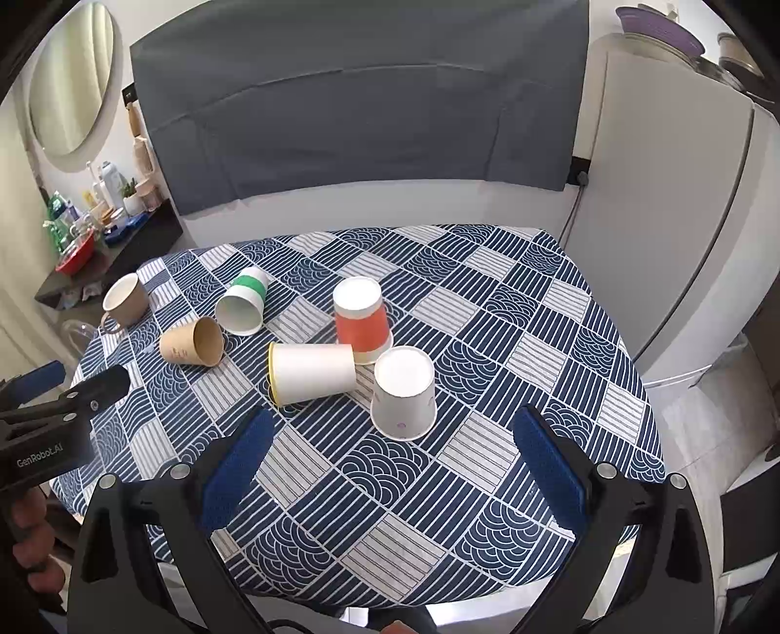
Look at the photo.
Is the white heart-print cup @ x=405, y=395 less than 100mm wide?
Yes.
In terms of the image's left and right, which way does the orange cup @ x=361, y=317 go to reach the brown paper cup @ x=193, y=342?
Left.
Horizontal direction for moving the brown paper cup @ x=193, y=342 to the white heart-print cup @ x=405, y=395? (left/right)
Right.
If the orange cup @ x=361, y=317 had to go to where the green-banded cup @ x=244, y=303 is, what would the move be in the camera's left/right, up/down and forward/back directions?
Left 172mm, up 23mm and forward 70mm.
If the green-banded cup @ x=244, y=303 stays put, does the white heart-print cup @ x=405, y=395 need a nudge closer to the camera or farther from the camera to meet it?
Farther.
